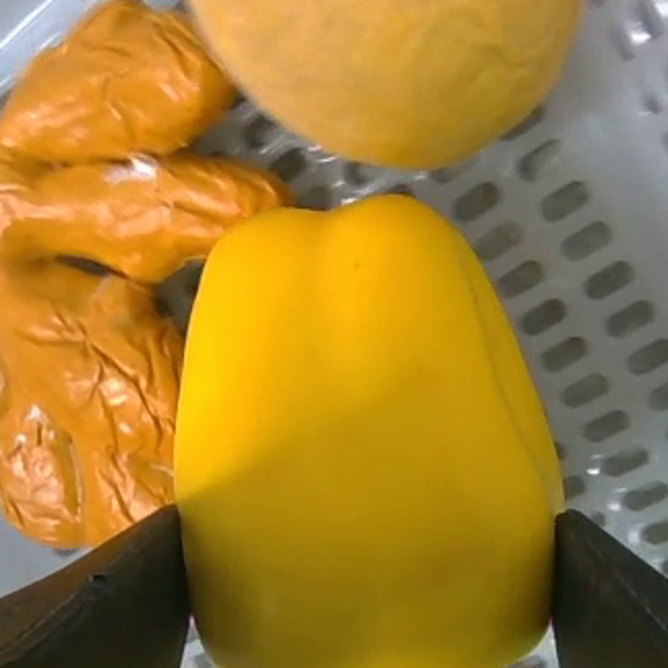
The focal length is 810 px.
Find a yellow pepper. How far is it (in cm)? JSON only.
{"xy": [371, 482], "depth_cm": 12.1}
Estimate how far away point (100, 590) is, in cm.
10.3
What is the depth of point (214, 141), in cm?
17.8
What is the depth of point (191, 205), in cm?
15.9
